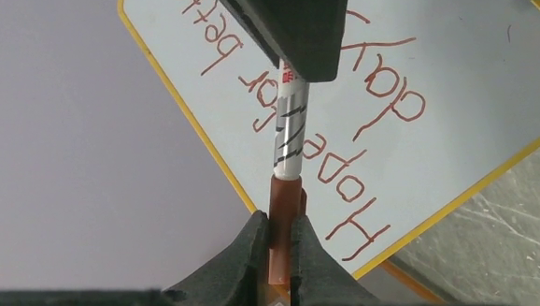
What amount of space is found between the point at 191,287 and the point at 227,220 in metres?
0.73

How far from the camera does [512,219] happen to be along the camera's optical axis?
0.41 meters

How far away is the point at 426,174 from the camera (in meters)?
0.30

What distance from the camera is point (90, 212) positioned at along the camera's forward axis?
2.245 feet

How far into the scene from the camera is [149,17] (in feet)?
1.30

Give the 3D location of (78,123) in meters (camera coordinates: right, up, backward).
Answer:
(-0.309, 0.048, -0.681)

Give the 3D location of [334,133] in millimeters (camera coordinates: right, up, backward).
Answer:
(53, 16, -327)

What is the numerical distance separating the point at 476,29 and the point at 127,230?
619 millimetres

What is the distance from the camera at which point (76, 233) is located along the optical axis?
2.212 ft

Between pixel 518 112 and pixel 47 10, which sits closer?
pixel 518 112

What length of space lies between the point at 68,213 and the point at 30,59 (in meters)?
0.25

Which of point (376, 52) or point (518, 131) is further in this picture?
point (376, 52)

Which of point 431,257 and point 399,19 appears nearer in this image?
point 399,19

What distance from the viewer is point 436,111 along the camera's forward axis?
0.30 metres

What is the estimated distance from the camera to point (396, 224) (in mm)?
303

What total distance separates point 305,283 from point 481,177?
0.26 metres

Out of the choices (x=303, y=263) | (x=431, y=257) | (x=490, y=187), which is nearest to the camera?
(x=303, y=263)

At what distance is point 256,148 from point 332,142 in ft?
0.21

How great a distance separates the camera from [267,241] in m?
0.10

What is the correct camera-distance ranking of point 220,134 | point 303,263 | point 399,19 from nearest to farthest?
point 303,263 → point 399,19 → point 220,134

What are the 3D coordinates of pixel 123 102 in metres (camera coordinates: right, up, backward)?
(-0.249, 0.086, -0.713)

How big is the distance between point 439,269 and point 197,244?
17.07 inches

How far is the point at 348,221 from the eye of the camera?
314 mm
